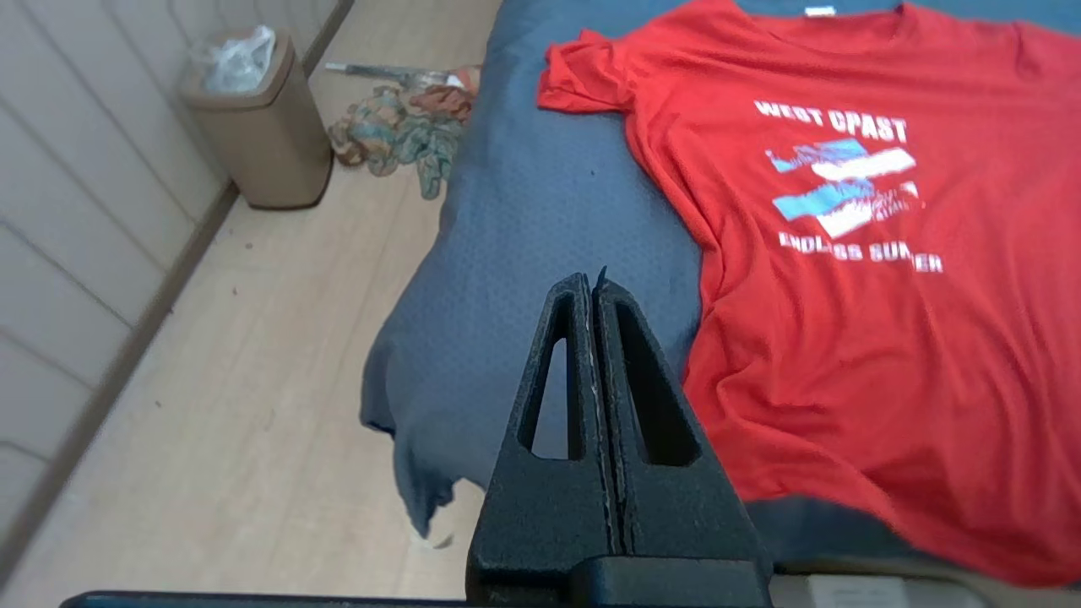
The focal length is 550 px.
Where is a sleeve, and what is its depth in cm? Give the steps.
Position in the image: (583, 78)
Opposite edges: (544, 71), (627, 71)
Apparent span = 627 - 544 = 83 px
True span ~ 7.2 cm
Distance = focal length * true span / apparent span = 550 * 7.2 / 83 = 47.7 cm
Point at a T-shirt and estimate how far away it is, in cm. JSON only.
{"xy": [854, 142], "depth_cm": 46.5}
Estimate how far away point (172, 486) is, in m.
0.835
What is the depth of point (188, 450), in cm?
86.2
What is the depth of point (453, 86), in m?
1.326
